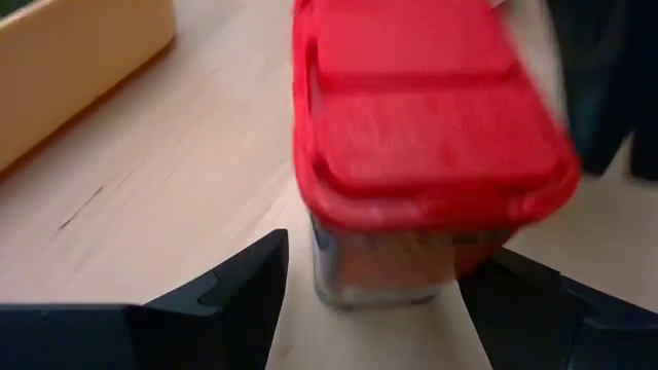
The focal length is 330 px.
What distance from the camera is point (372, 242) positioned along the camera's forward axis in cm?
6.2

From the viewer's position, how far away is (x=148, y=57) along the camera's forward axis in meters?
0.174

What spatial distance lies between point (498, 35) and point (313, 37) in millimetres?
38

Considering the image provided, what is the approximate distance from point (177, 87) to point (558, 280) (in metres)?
0.191

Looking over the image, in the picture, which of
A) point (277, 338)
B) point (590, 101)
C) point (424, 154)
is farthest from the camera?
point (277, 338)

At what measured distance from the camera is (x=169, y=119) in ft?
0.565

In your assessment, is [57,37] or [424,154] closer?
[424,154]

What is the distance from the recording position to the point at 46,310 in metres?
0.036

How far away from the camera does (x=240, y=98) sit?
0.182 m

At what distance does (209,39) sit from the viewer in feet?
0.667

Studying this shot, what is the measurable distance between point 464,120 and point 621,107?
8.2cm

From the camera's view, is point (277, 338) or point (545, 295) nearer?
point (545, 295)

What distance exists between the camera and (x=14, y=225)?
0.141m

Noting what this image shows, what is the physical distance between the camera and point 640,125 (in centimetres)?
11.2

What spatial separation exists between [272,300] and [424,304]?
0.233 ft

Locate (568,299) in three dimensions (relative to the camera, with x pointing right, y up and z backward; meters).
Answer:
(0.045, -0.021, -0.062)

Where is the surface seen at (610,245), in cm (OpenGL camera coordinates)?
(12.6, -2.5, -14.9)

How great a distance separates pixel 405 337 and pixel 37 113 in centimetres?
17.4

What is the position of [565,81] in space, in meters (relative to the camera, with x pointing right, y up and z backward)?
(0.079, 0.036, -0.112)

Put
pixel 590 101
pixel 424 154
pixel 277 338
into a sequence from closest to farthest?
pixel 424 154
pixel 590 101
pixel 277 338

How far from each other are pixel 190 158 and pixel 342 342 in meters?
0.109

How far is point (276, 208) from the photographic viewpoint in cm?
15.1
